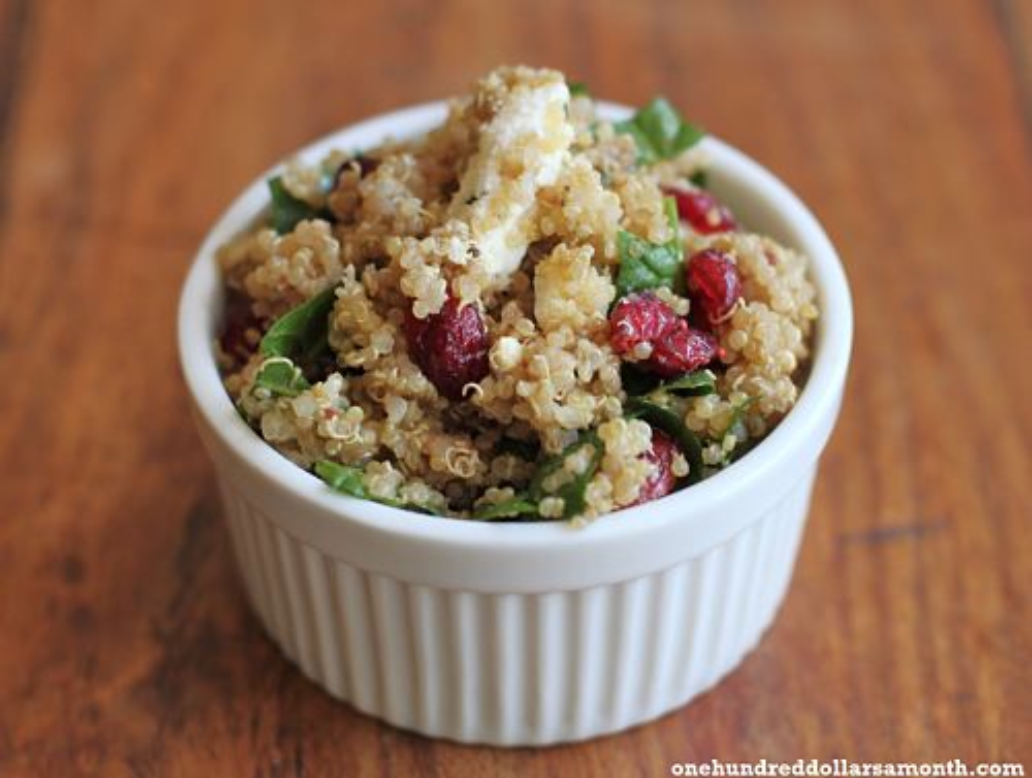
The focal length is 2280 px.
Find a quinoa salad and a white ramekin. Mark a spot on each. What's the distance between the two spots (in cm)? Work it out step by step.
Quinoa salad: at (514, 310), depth ≈ 30.8 cm
White ramekin: at (521, 580), depth ≈ 30.3 cm
Offset in the image plane ≈ 3.6 cm
Depth offset = 30.8 - 30.3 = 0.5 cm
Straight-line distance = √(offset in the image plane² + depth offset²) = √(3.6² + 0.5²) = 3.6 cm
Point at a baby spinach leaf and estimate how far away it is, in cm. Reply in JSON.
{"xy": [358, 485], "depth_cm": 30.2}
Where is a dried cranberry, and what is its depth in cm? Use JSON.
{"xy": [659, 335], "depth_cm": 30.8}
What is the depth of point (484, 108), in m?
0.321
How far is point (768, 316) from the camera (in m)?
0.313
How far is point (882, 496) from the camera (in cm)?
37.4
